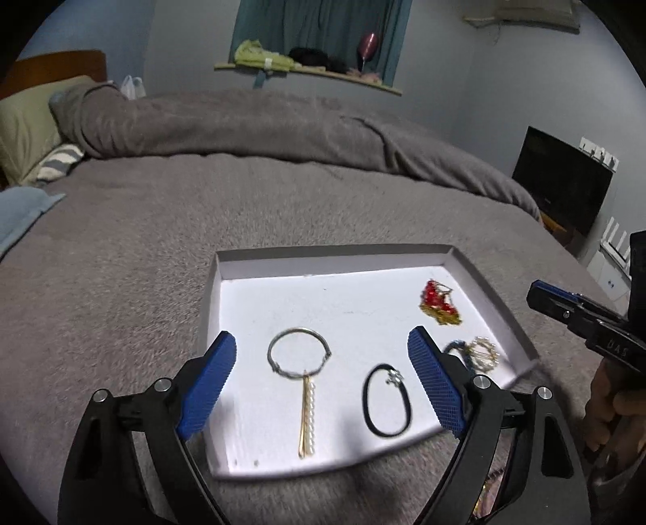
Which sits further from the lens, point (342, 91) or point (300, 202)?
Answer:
Point (342, 91)
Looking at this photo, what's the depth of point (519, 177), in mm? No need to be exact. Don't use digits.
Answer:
One thousand two hundred thirty-four millimetres
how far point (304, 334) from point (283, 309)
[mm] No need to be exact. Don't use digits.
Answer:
Thirty-two millimetres
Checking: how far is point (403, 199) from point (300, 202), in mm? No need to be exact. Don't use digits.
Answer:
Two hundred twenty-eight millimetres
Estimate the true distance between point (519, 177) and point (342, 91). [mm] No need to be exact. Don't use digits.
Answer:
One thousand five hundred sixty-one millimetres
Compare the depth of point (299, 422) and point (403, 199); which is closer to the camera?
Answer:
Point (299, 422)
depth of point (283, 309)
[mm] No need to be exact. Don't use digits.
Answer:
Two hundred twenty-four millimetres
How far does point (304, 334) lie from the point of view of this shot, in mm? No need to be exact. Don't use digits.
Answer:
Two hundred eight millimetres
